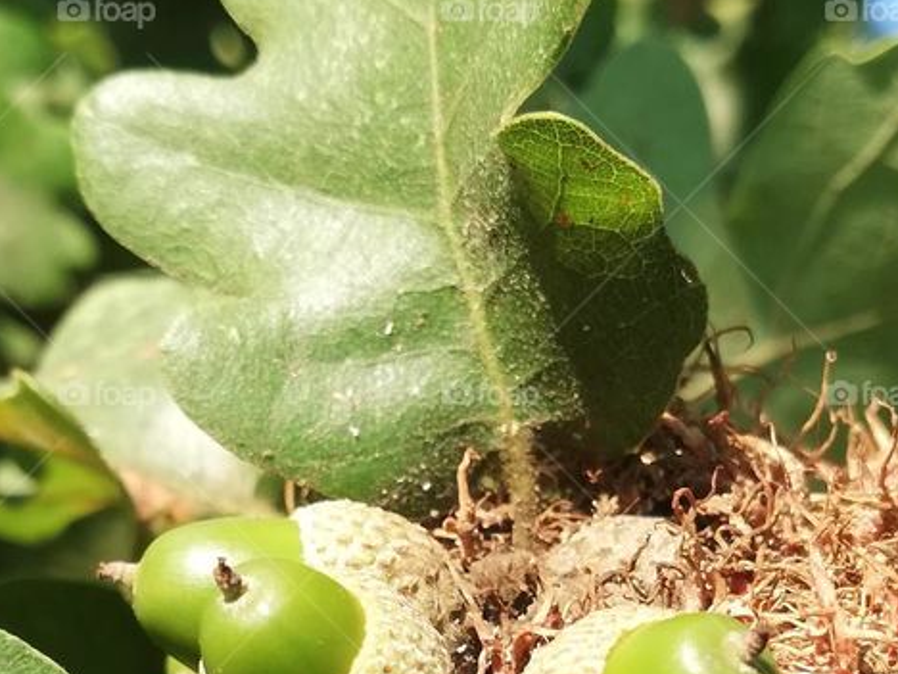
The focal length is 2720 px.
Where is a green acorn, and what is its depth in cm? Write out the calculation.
Location: (294, 542)
Opposite edges: (135, 577), (442, 553)
Span in the image = sqrt((442 - 135)^2 + (577 - 553)^2) = 308 px
True span: about 1.8 cm
Distance = focal length * true span / span in the image = 2720 * 1.8 / 308 = 15.9 cm
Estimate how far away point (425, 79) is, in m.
0.167
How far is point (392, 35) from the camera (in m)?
0.169
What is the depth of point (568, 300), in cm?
16.5
